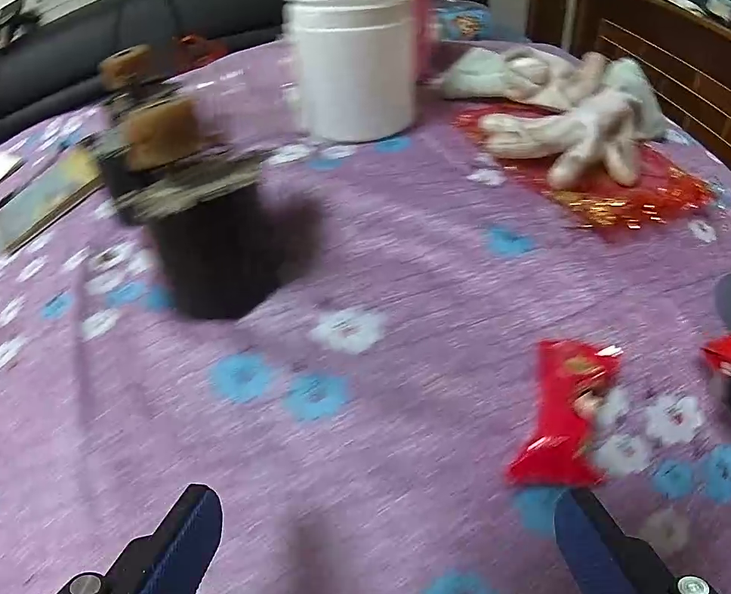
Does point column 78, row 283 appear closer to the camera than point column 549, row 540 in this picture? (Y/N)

N.

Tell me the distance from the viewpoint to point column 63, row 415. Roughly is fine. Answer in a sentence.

It's roughly 17 cm from the lens.

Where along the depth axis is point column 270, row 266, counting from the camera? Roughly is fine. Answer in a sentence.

I'd estimate 21 cm.

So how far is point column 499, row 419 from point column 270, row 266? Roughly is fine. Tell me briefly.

approx 12 cm

